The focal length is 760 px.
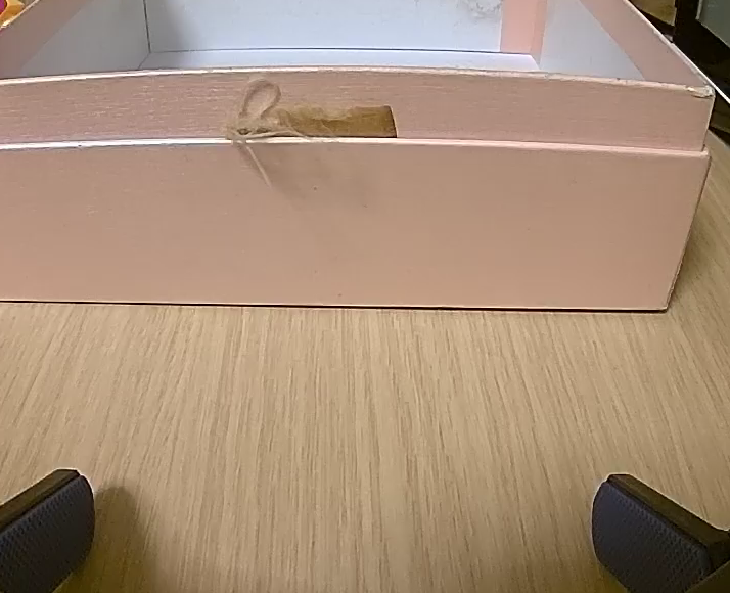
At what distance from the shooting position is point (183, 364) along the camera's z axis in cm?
18.9

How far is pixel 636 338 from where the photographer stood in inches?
7.96

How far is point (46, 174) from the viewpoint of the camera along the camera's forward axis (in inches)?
7.22

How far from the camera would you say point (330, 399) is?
0.181 meters

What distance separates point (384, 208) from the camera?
0.631ft

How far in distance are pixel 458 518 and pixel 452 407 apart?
0.106 ft

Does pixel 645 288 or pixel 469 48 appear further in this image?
pixel 469 48

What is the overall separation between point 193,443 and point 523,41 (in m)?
0.266

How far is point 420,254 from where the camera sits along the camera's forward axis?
20.0cm

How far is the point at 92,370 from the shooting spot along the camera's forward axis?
0.610 ft

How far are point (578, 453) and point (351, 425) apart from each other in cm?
5.3

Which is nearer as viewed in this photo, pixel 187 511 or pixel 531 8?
pixel 187 511

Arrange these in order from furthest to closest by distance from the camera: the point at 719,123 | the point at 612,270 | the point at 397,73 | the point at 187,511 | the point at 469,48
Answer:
the point at 469,48
the point at 719,123
the point at 612,270
the point at 397,73
the point at 187,511

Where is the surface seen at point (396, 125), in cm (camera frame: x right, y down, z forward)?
(0.8, -4.1, 18.1)

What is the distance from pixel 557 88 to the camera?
178mm

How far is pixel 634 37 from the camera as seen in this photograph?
225 millimetres

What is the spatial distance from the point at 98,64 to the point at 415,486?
0.213m

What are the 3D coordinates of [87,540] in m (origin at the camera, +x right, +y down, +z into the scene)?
(-0.053, 0.046, 0.134)

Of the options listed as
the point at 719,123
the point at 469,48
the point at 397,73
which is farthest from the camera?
the point at 469,48

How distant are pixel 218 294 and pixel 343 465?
0.214 ft

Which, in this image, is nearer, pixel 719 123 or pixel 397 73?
pixel 397 73

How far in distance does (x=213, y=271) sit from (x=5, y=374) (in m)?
0.062

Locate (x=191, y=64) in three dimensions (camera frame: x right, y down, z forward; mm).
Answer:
(-80, -108, 341)
